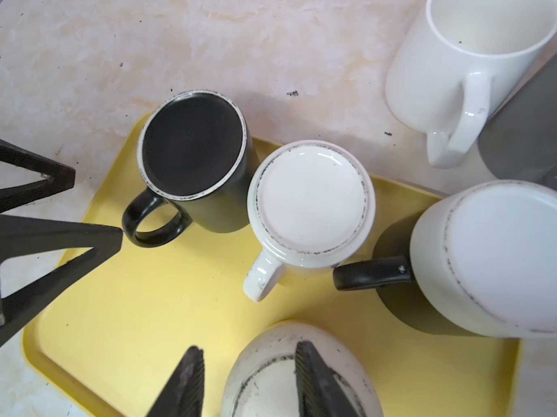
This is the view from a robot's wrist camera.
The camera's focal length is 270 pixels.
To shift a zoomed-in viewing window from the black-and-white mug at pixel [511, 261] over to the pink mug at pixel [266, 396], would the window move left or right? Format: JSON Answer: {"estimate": "left"}
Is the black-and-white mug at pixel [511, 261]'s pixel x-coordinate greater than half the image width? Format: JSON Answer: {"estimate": "yes"}
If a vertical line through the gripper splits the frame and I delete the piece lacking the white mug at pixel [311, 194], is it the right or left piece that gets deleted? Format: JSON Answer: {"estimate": "left"}
